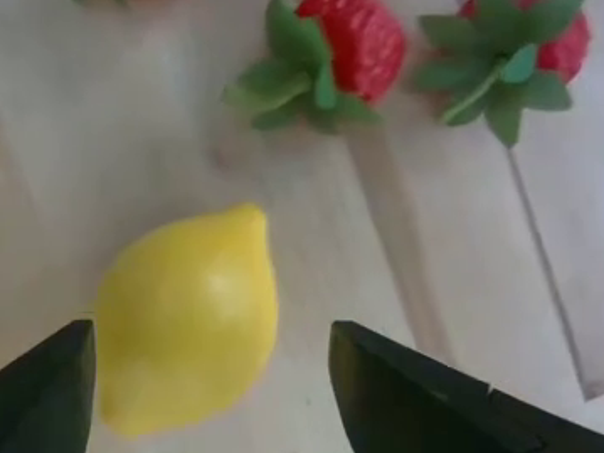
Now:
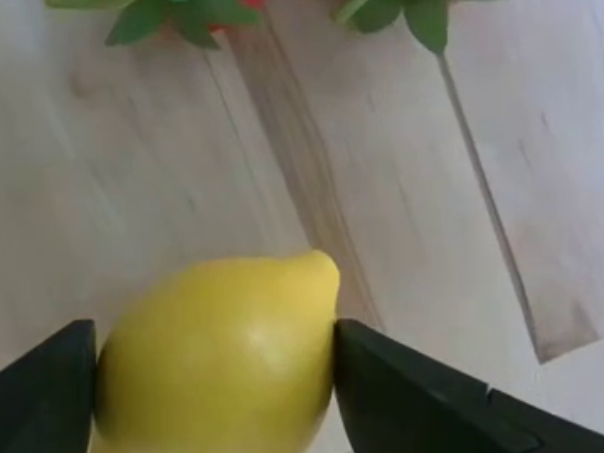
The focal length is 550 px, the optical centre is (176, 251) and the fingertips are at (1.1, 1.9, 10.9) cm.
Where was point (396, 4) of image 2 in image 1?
[479, 108]
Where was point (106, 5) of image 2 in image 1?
[263, 105]
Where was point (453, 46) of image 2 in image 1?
[522, 144]
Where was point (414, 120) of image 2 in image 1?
[485, 199]
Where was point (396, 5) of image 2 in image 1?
[479, 109]
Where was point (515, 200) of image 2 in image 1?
[567, 261]
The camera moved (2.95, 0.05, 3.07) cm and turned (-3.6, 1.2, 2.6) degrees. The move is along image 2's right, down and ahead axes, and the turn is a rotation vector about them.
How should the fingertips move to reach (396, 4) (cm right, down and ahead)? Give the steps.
In image 1: (479, 108)
Lens distortion: small
Without the rotation = (479, 108) rotated by (3.6, -1.2, -2.6) degrees = (462, 59)
Disparity in x = 462 - 396 = 66 px
Pixels from centre = 462 - 176 = 286 px
Depth = (focal length · move right - pixels from centre · move ahead) / disparity = (550 · 2.95 - 286 · 3.07) / 66 = (1622.5 - 878.02) / 66 = 744.48 / 66 = 11.3 cm
Right of the camera = (x - centre x) · depth / focal length = (396 - 176) · 11.3 / 550 = 4.5 cm
Down from the camera = (y - centre y) · depth / focal length = (4 - 251) · 11.3 / 550 = -5.1 cm
Offset = (right, down, depth) - fingertips = (4.5, -5.1, 11.3) - (1.1, 1.9, 10.9) = (3.4, -7.0, 0.4) cm
Between the fingers? no
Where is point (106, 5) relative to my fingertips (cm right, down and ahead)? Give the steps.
In image 1: (263, 105)
Lens distortion: small
Without the rotation = (263, 105) rotated by (3.6, -1.2, -2.6) degrees = (245, 64)
Disparity in x = 245 - 106 = 139 px
Pixels from centre = 245 - 176 = 69 px
Depth = (focal length · move right - pixels from centre · move ahead) / disparity = (550 · 2.95 - 69 · 3.07) / 139 = (1622.5 - 211.83) / 139 = 1410.67 / 139 = 10.1 cm
Right of the camera = (x - centre x) · depth / focal length = (106 - 176) · 10.1 / 550 = -1.3 cm
Down from the camera = (y - centre y) · depth / focal length = (5 - 251) · 10.1 / 550 = -4.5 cm
Offset = (right, down, depth) - fingertips = (-1.3, -4.5, 10.1) - (1.1, 1.9, 10.9) = (-2.4, -6.4, -0.8) cm
Between the fingers? no
